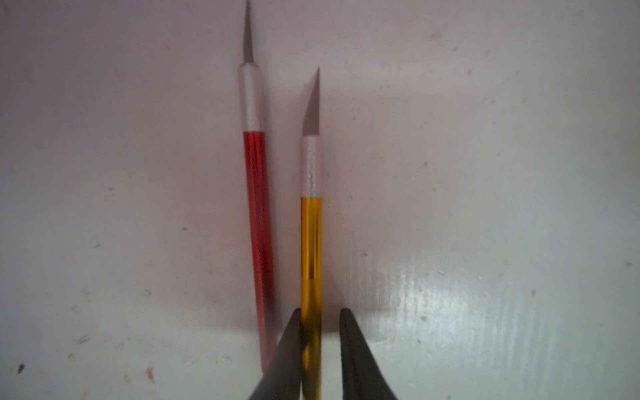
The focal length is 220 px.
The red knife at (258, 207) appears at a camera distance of 83mm.
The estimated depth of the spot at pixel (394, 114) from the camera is 79mm.
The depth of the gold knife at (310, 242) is 81mm.
